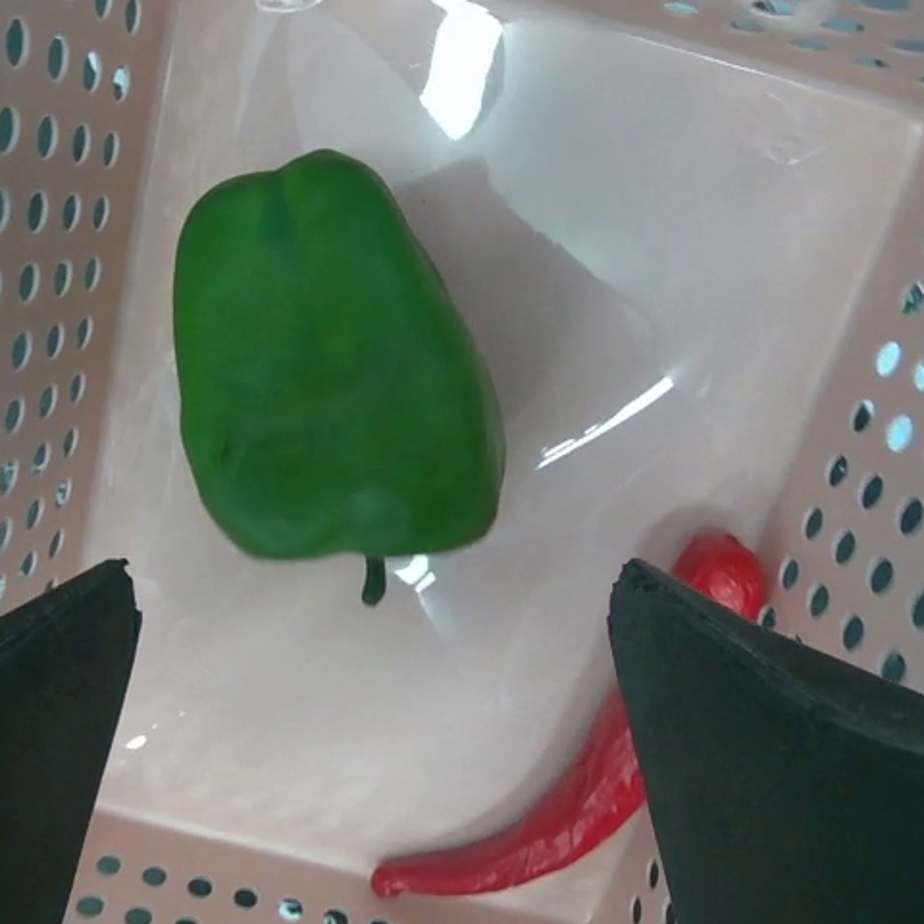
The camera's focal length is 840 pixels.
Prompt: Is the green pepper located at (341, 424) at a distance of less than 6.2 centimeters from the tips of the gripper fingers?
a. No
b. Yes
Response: b

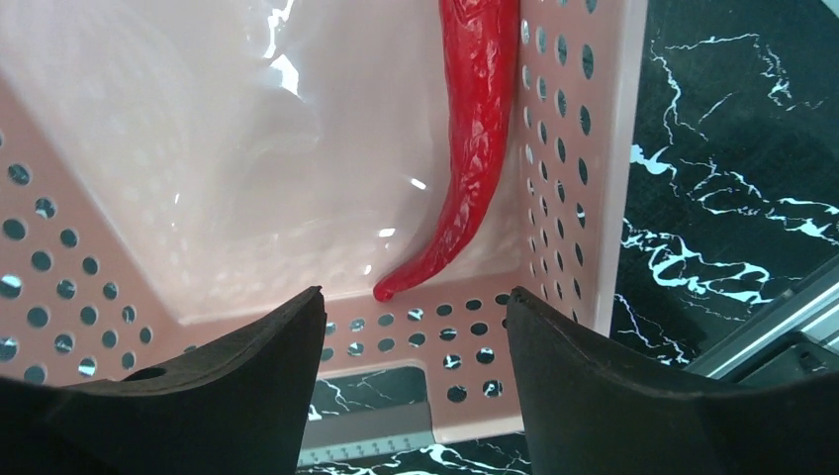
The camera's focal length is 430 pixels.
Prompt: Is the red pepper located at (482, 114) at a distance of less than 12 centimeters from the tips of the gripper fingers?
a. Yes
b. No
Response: a

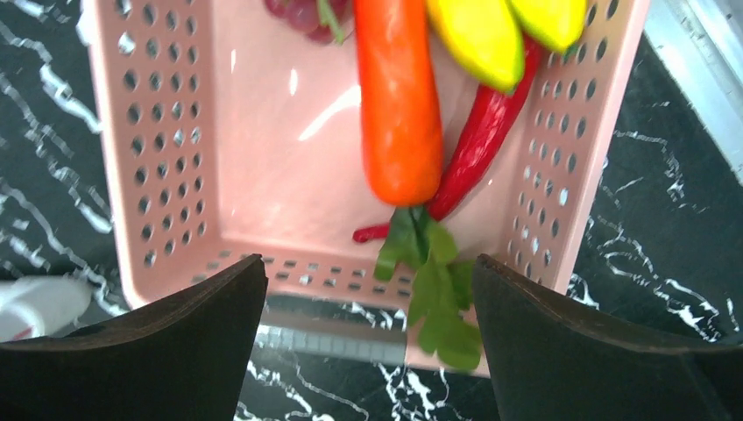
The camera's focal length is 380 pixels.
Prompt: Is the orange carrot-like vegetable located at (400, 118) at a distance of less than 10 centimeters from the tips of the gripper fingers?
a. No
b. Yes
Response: b

